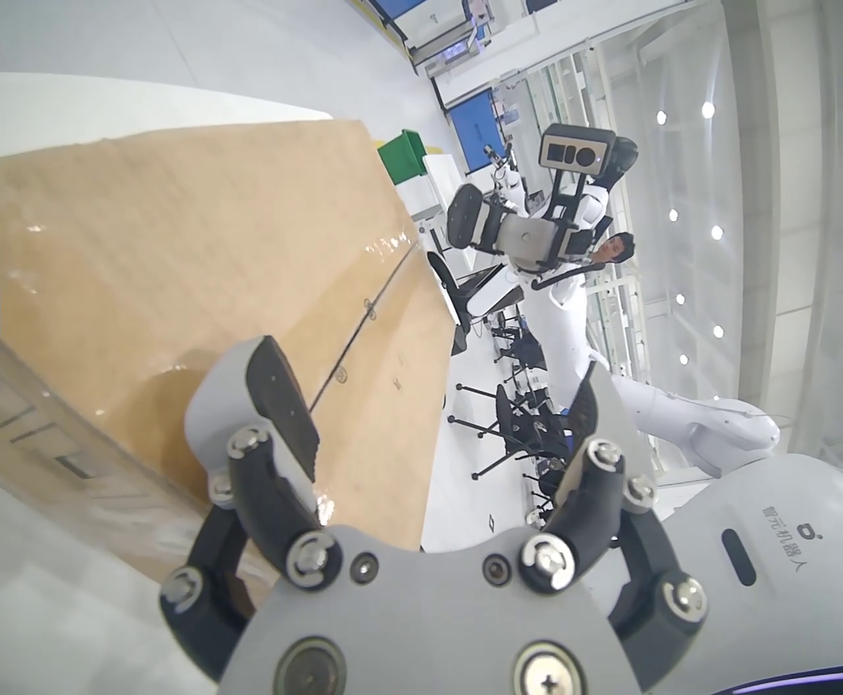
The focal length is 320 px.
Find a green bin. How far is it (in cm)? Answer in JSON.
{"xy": [402, 155], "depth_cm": 174.2}
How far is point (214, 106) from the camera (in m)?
0.330
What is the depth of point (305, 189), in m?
0.179
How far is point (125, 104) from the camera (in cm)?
24.1
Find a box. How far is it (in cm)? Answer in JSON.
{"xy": [150, 252], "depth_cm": 9.5}
